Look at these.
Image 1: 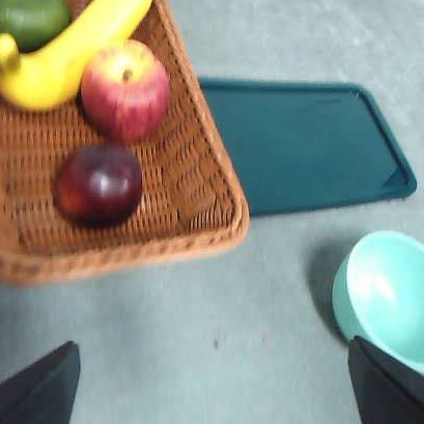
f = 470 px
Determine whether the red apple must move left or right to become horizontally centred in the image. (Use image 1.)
right

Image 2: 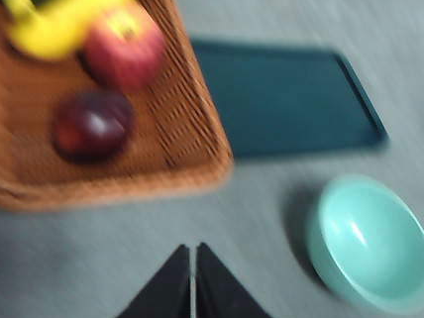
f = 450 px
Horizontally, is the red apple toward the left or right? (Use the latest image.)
left

